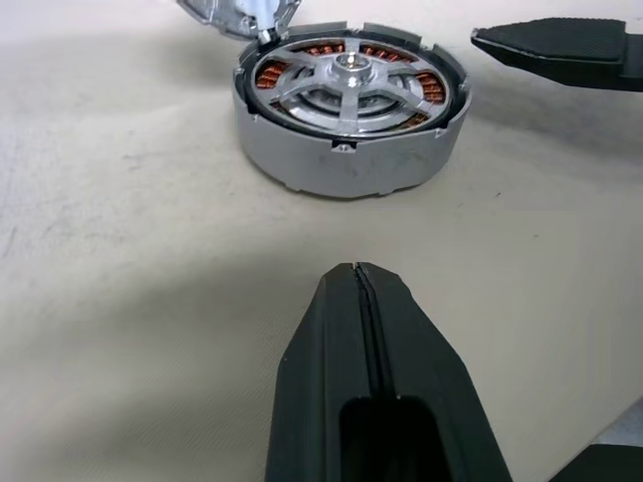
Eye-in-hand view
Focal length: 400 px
- What's the distance to point <43, 267> from the camera position? A rough figure will do. Reply in plain English.
- Roughly 13cm.
- Point to the rotor.
- <347, 80>
- Where in the image can you see the motor housing?
- <347, 125>
